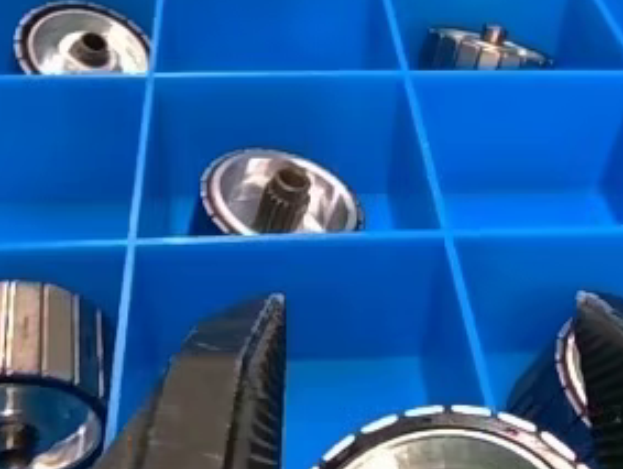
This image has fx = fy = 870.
- the surface at x=236, y=12 depth from viewpoint (metres): 0.216
- range the surface at x=214, y=384 to the surface at x=425, y=133 (metres): 0.123
- Distance (the surface at x=410, y=157, the surface at x=260, y=395) (metres): 0.103
- nearer item, the surface at x=410, y=157 vs the surface at x=214, y=384: surface at x=214, y=384
- the surface at x=260, y=395 camera distance (metres): 0.085
- the surface at x=236, y=12 / the surface at x=205, y=93 distance (metres): 0.043
- the surface at x=102, y=142 camera depth (metres): 0.187
